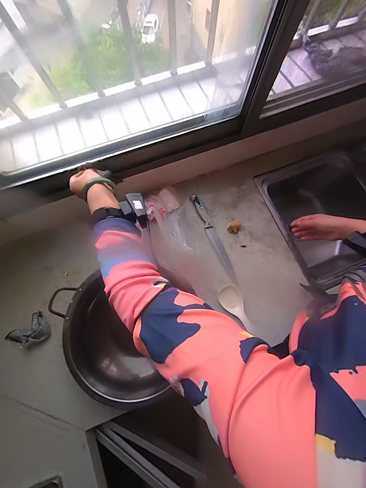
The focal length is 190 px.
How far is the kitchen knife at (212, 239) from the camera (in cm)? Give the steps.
Edges: (193, 194), (236, 285)
Real size across the line of sight ≈ 32.3 cm
Apparent size = √((236 - 193)² + (285 - 194)²) = 101 px
Distance = focal length × real size / apparent size = 190 × 32.3 / 101 = 60.8 cm
